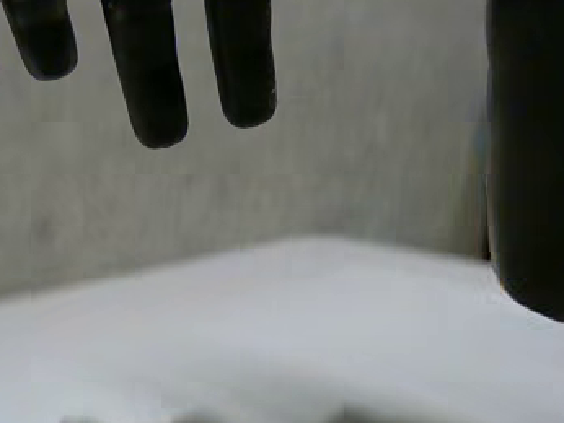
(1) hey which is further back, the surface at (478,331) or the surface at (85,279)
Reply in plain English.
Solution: I think the surface at (85,279).
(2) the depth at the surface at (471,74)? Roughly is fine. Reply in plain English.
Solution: Close to 128 cm.
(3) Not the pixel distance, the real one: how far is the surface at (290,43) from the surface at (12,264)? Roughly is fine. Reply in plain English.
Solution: Somewhere around 49 cm.
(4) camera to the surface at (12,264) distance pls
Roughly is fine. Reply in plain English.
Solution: It's about 65 cm away.
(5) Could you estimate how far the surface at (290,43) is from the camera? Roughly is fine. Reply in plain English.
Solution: 91 cm from the camera.
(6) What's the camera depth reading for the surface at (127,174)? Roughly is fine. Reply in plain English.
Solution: Around 74 cm.
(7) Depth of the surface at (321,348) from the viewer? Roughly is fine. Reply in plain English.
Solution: Somewhere near 52 cm.
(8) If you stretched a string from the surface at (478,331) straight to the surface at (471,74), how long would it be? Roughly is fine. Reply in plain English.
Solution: I get 82 cm.
